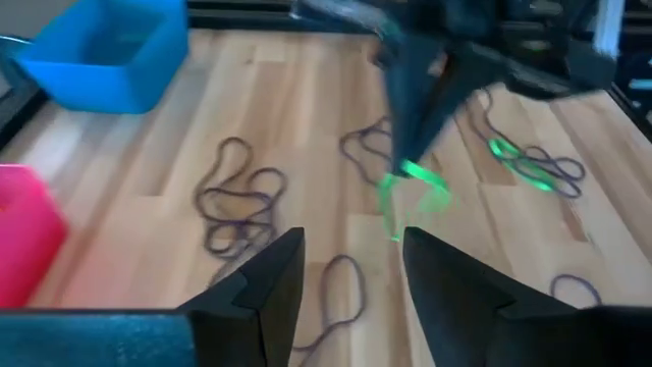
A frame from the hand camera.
If the camera pans left, does the pink basket at (33, 224) leave the frame earlier or later than whatever is at the centre right now?
Answer: Later
Sliding the camera sideways to get the blue basket at (114, 83) out of the shot quickest, which way should it move, right or left?
Answer: Right
